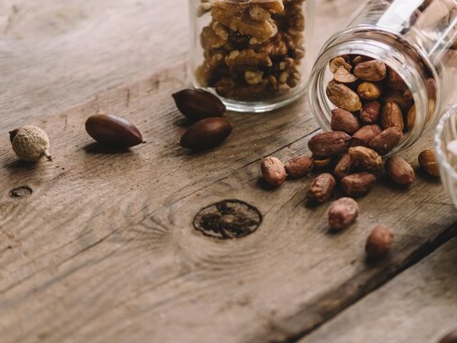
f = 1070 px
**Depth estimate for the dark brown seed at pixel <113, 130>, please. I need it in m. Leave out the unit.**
0.444

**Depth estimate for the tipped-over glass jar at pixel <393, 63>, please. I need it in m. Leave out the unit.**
0.420

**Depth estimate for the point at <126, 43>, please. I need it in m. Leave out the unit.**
0.528

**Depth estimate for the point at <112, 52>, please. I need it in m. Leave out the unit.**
0.518

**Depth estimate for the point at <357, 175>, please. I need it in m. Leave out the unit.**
0.423

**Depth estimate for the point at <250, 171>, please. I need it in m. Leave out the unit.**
0.438

